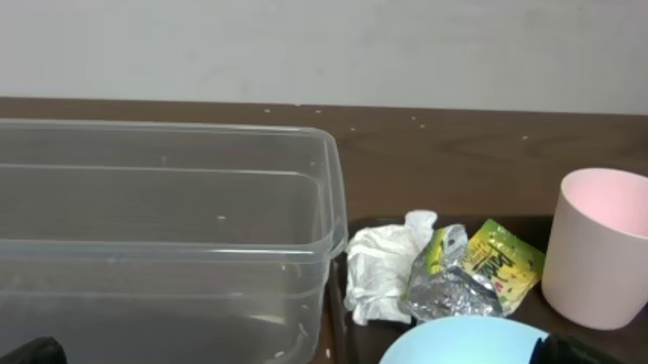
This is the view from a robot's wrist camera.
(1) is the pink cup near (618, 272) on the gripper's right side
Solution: yep
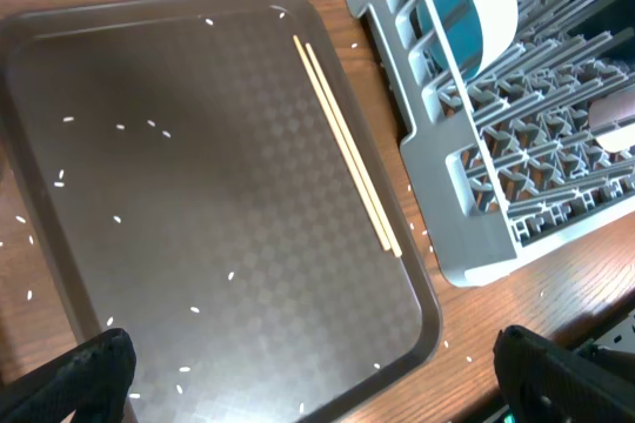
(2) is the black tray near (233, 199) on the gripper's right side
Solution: nope
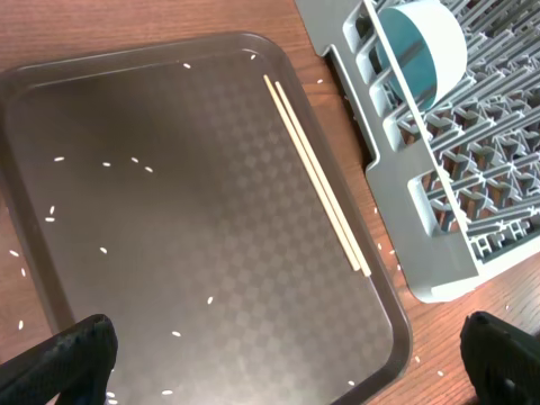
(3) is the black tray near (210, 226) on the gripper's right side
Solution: nope
